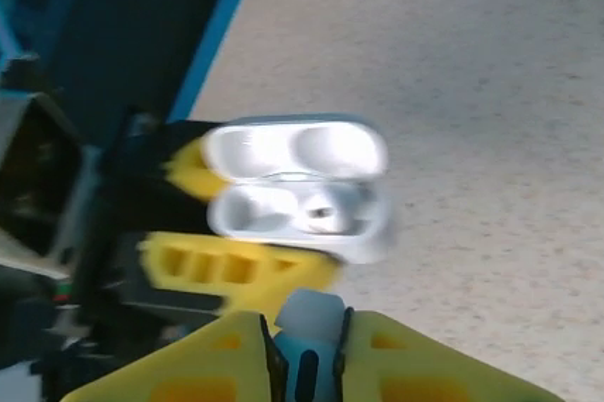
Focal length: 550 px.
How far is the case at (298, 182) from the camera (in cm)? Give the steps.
Physical span: about 3.9 cm
Endpoints: (298, 119), (298, 246)
Span in pixels = 246 - 119 = 127 px
Distance from the camera = focal length * physical span / span in pixels = 550 * 3.9 / 127 = 16.9 cm
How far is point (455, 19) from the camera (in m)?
0.432
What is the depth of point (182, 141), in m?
0.208
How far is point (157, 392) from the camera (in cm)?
6.7
